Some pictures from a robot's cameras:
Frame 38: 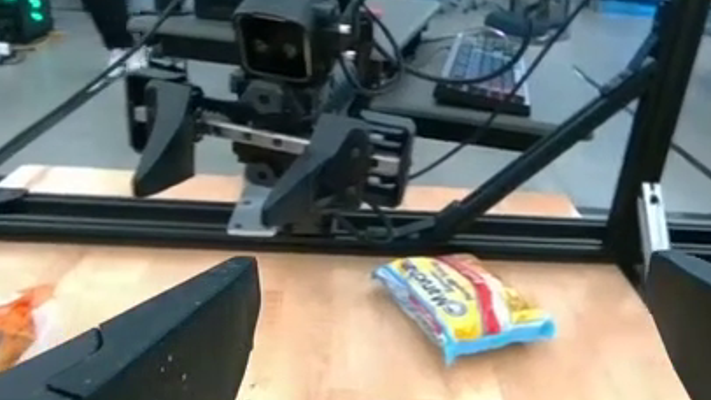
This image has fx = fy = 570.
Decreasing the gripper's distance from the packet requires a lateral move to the right.
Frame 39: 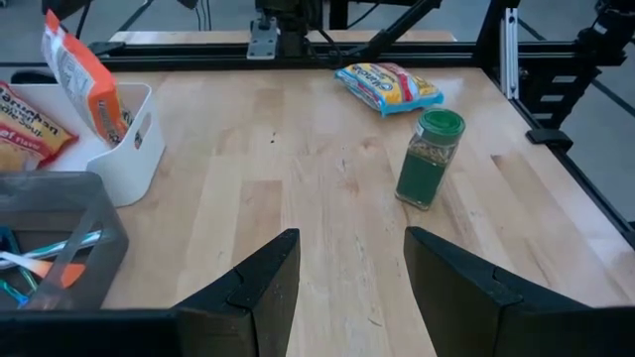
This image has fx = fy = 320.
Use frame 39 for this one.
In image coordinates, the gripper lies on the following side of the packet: right.
